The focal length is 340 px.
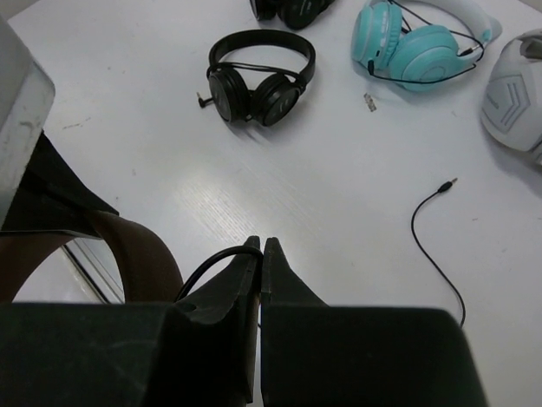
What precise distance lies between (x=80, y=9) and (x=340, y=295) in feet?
2.002

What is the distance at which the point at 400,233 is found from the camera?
1.329 ft

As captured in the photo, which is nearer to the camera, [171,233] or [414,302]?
[414,302]

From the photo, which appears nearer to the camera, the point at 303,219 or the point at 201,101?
the point at 303,219

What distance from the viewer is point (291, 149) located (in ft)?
1.483

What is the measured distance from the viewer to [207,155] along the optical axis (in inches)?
17.96

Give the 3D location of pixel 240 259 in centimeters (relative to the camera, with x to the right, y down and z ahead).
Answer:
(-1.0, 1.8, 11.3)

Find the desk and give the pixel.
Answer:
(338, 187)

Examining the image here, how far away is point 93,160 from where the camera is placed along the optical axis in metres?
0.465

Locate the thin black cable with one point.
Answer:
(414, 222)

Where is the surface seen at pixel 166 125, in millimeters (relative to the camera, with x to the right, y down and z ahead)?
(-147, -109, 477)

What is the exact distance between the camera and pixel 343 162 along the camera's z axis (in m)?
0.441

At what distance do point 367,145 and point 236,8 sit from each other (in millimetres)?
317

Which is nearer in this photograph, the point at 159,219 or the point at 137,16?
the point at 159,219

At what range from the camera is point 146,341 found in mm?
32

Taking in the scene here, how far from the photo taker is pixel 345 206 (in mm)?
421

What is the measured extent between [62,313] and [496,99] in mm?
484

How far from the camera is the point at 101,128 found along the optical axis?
48.1 cm

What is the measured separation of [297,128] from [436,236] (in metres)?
0.223
